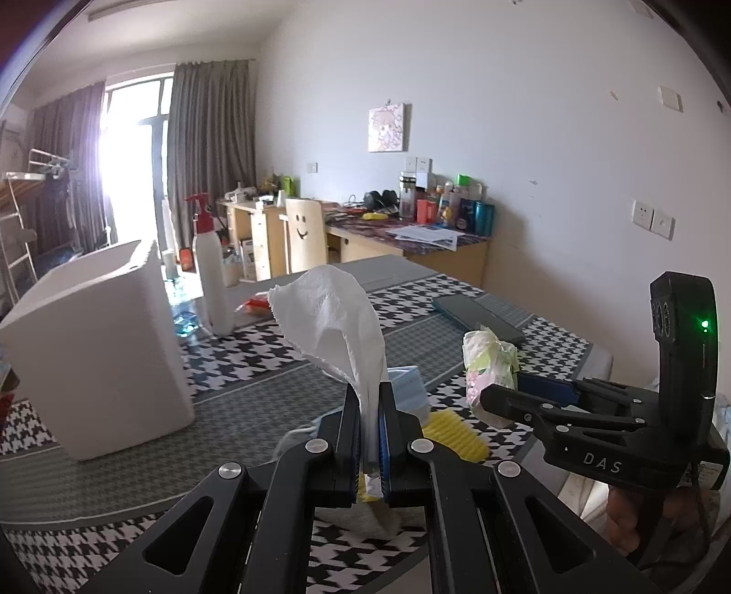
Depth of the surface at (557, 280) from the viewer?
Answer: approx. 96.2 cm
what's the real distance the surface at (581, 400) to the surface at (383, 86)
Answer: approx. 184.3 cm
What's the depth of the surface at (581, 400) in this frame?
Answer: approx. 14.8 cm
Guess how far the surface at (280, 206) is from the lens.
Answer: approx. 175.5 cm
How far away from the viewer does the surface at (383, 86) sit?
Answer: approx. 127.4 cm
Which is closest to the camera between the surface at (436, 125) and the surface at (333, 97)?
Answer: the surface at (436, 125)
What distance separates the surface at (430, 421) from the camera?
Answer: approx. 21.7 cm
How far is the surface at (430, 421) to the surface at (557, 280)?
Answer: approx. 107.2 cm
